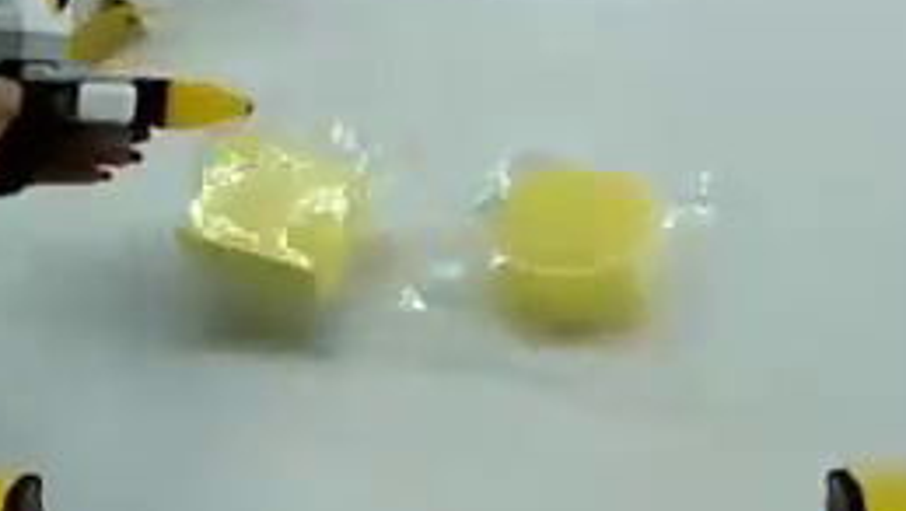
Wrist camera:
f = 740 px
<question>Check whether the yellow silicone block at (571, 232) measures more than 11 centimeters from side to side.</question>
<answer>Nope</answer>
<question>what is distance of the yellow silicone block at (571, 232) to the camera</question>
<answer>Roughly 0.340 meters from the viewpoint.</answer>
